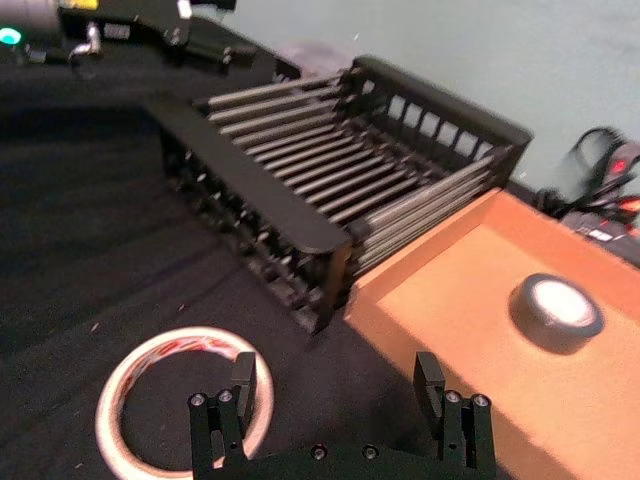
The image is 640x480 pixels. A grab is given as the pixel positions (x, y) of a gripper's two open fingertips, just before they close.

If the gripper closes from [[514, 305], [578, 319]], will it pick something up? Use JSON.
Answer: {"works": false, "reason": "too_narrow"}

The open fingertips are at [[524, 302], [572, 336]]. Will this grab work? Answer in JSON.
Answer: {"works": false, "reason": "too_narrow"}

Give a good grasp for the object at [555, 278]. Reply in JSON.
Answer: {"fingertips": [[500, 285], [600, 357]]}

